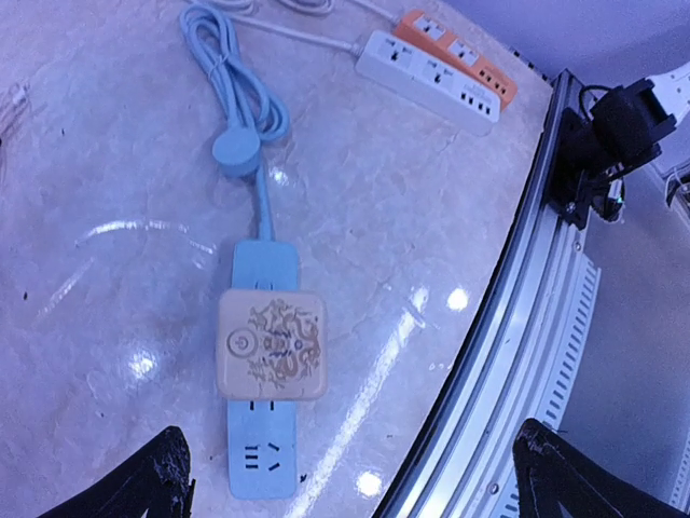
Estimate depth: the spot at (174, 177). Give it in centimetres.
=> roughly 27.7cm
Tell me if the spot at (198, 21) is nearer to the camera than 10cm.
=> no
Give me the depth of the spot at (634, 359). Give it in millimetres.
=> roughly 373mm
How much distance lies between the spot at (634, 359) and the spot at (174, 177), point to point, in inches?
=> roughly 21.4in
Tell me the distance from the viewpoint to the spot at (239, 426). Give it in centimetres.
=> roughly 21.6cm
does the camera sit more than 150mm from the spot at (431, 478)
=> yes
